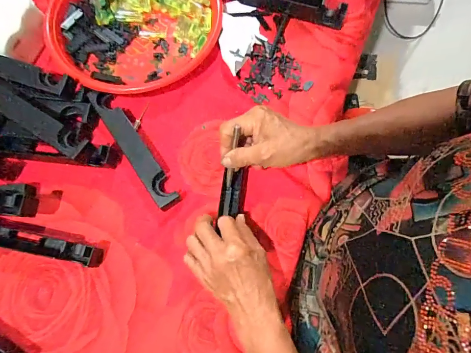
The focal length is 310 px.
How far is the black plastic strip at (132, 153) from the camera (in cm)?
41.4
